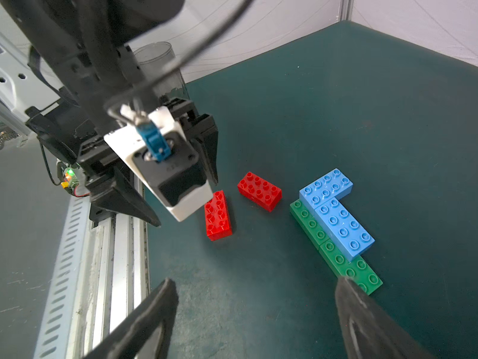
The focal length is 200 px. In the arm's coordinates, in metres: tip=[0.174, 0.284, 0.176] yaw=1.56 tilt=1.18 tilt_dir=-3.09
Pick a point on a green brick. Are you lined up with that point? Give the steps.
Green brick: at (311, 227)
Where the gripper would land if lowered vertically: (268, 334)
Error right in the image ≈ 0.064 m
Error up in the image ≈ 0.104 m
Image right, in the arm's axes = (cos(yaw), sin(yaw)) = (cos(1.56), sin(1.56)) = (0.011, 1.000)
Image up, in the arm's axes = (-sin(yaw), cos(yaw)) = (-1.000, 0.011)
Move = error right × image right + error up × image up = 0.064 × (0.011, 1.000) + 0.104 × (-1.000, 0.011) = (-0.103, 0.065) m
Target = tip + move = (0.174, 0.284) + (-0.103, 0.065) = (0.071, 0.349) m
Length of the move = √((-0.103)² + 0.065²) = 0.122 m
Lined up (within 0.02 m)? 0.122 ≥ 0.02, so no
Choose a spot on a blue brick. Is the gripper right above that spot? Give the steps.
Blue brick: at (341, 226)
Where the gripper would land if lowered vertically: (268, 334)
Error right in the image ≈ 0.096 m
Error up in the image ≈ 0.095 m
Image right, in the arm's axes = (cos(yaw), sin(yaw)) = (cos(1.56), sin(1.56)) = (0.011, 1.000)
Image up, in the arm's axes = (-sin(yaw), cos(yaw)) = (-1.000, 0.011)
Move = error right × image right + error up × image up = 0.096 × (0.011, 1.000) + 0.095 × (-1.000, 0.011) = (-0.094, 0.097) m
Target = tip + move = (0.174, 0.284) + (-0.094, 0.097) = (0.080, 0.381) m
Length of the move = √((-0.094)² + 0.097²) = 0.135 m
Lined up (within 0.02 m)? 0.135 ≥ 0.02, so no
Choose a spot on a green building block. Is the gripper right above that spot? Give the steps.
Green building block: at (355, 269)
Where the gripper would land if lowered vertically: (268, 334)
Error right in the image ≈ 0.104 m
Error up in the image ≈ 0.055 m
Image right, in the arm's axes = (cos(yaw), sin(yaw)) = (cos(1.56), sin(1.56)) = (0.011, 1.000)
Image up, in the arm's axes = (-sin(yaw), cos(yaw)) = (-1.000, 0.011)
Move = error right × image right + error up × image up = 0.104 × (0.011, 1.000) + 0.055 × (-1.000, 0.011) = (-0.054, 0.105) m
Target = tip + move = (0.174, 0.284) + (-0.054, 0.105) = (0.120, 0.389) m
Length of the move = √((-0.054)² + 0.105²) = 0.118 m
Lined up (within 0.02 m)? 0.118 ≥ 0.02, so no
